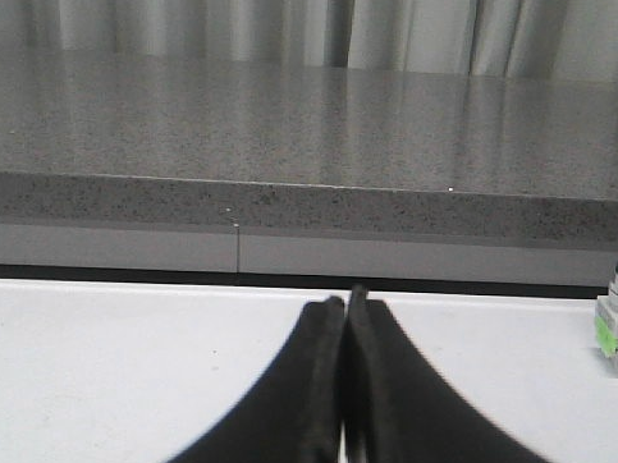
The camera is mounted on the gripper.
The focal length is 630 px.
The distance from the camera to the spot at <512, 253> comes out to 53.8 centimeters.
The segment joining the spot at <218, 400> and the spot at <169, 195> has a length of 18.3 centimeters.
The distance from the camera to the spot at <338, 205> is 52.0 centimeters.
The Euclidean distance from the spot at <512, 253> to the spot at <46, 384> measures 37.3 centimeters.
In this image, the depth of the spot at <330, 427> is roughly 8.0 centimeters.
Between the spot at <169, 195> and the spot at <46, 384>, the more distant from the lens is the spot at <169, 195>.
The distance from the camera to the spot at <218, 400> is 41.9 centimeters.
